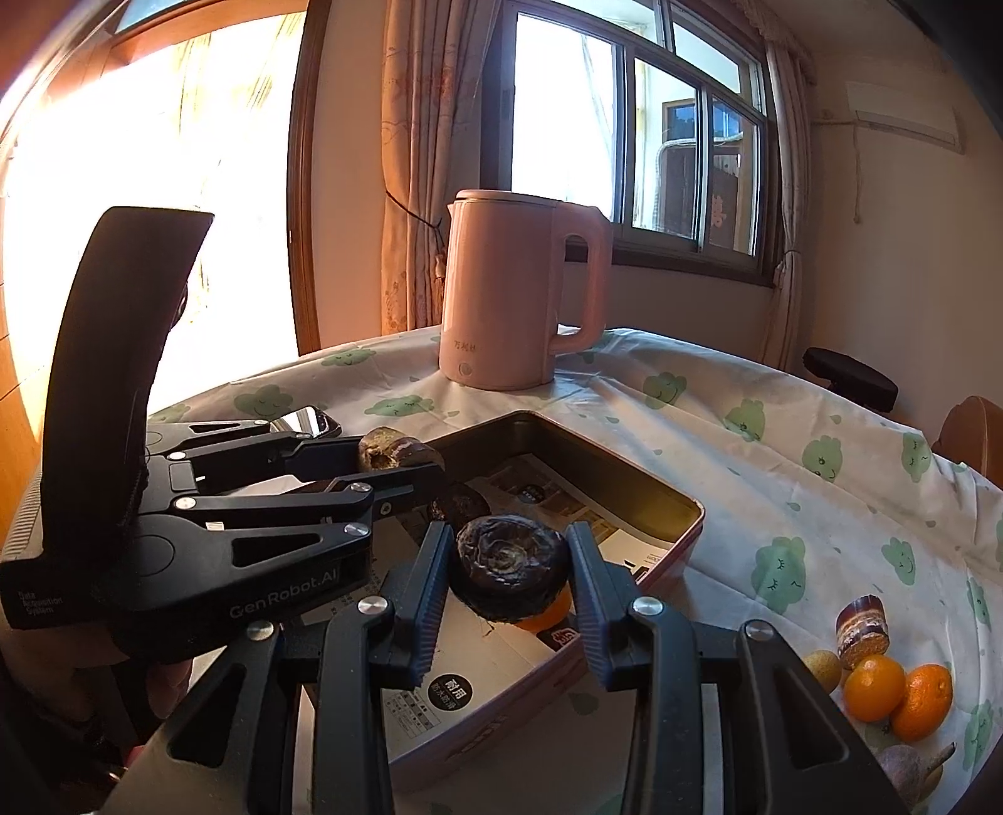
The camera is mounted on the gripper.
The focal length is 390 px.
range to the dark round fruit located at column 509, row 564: 10.6 cm
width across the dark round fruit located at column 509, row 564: 3.3 cm
